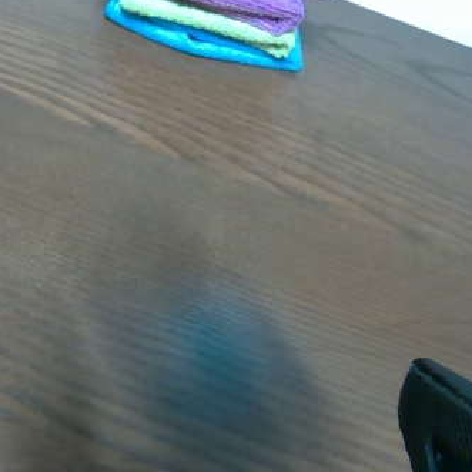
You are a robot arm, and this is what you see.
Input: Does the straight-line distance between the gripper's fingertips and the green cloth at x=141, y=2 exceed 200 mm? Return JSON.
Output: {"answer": true}
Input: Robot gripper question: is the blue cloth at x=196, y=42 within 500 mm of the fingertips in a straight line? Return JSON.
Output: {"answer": true}
